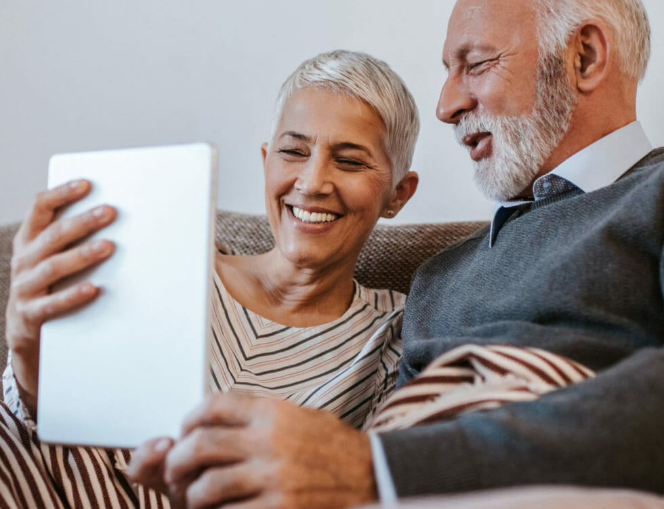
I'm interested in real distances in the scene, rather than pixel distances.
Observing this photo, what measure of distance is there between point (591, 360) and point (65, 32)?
1.62 m

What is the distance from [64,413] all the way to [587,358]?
568 mm

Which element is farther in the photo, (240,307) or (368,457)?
(240,307)

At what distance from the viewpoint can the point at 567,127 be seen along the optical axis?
1.31 meters

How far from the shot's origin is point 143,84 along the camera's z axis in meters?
2.04

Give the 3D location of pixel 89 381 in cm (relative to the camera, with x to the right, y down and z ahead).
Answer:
(-26, 14, 94)

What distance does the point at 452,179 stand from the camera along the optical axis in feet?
5.71

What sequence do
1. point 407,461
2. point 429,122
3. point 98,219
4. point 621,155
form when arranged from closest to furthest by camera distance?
1. point 407,461
2. point 98,219
3. point 621,155
4. point 429,122

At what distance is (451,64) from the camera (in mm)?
1395

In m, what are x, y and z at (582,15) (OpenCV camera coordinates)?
(0.35, -0.34, 1.31)

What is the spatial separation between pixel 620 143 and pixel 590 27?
0.19m

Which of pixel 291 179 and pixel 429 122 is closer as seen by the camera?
pixel 291 179

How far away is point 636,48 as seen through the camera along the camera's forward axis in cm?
137

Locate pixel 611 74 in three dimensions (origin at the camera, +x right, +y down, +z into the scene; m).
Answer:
(0.40, -0.26, 1.33)

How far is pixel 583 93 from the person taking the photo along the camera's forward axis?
4.31 ft

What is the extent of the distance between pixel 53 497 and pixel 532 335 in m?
0.59

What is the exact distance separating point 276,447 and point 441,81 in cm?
112

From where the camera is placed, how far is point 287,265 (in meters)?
1.40

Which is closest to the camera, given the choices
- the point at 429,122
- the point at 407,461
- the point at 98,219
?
the point at 407,461

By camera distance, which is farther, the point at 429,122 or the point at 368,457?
the point at 429,122

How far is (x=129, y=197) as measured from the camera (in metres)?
0.93

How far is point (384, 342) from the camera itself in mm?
1391

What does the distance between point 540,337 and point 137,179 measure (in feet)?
1.60
